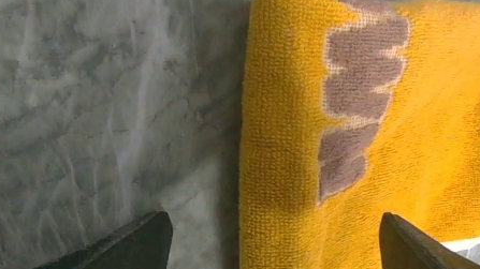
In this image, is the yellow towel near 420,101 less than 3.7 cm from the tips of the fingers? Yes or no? No
